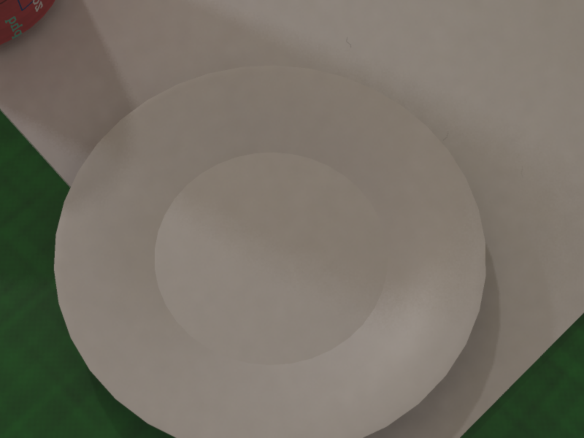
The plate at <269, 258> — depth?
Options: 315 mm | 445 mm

315 mm

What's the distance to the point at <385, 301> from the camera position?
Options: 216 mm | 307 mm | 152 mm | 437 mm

307 mm

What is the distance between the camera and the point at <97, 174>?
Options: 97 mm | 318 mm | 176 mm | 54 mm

318 mm

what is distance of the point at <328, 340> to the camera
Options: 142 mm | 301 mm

301 mm

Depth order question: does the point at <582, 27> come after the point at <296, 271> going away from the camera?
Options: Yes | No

Yes

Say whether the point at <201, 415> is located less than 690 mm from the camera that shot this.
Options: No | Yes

Yes

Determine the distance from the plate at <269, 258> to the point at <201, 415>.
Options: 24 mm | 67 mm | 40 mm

67 mm

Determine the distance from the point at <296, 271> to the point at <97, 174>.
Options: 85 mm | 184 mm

85 mm

